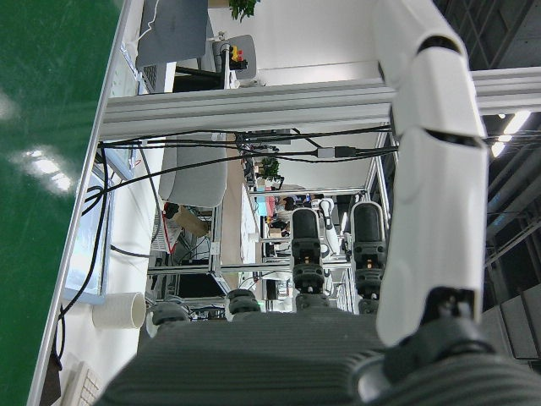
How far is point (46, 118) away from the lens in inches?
12.21

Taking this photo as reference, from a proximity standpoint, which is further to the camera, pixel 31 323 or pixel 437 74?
pixel 31 323

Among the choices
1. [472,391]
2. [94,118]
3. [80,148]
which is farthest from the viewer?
[94,118]

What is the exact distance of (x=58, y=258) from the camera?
32.0cm

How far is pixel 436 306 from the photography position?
0.252 feet

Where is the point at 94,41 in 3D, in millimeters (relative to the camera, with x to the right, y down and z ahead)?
(-182, -169, 402)

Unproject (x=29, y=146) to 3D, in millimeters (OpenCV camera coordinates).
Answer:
(-179, -44, 288)

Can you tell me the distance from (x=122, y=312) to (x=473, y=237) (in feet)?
3.062

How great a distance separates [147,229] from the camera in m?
1.262

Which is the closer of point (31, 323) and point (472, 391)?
point (472, 391)

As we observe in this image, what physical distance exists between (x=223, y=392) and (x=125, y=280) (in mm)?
1093

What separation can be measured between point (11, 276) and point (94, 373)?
72.1cm

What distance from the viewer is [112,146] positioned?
585 mm

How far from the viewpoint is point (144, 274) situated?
1227 millimetres

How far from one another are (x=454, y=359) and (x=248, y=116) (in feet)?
1.717

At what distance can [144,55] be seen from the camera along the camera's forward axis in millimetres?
1186

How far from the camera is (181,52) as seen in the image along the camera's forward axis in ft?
3.868

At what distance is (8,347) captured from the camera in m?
0.259

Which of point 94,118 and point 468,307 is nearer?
point 468,307

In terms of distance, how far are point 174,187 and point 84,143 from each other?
1.525m

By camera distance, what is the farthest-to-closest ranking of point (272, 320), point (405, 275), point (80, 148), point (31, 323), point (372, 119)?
point (372, 119), point (80, 148), point (31, 323), point (272, 320), point (405, 275)

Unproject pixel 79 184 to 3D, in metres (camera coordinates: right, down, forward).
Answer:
(-0.176, -0.019, 0.359)

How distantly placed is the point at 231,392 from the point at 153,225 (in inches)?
51.58
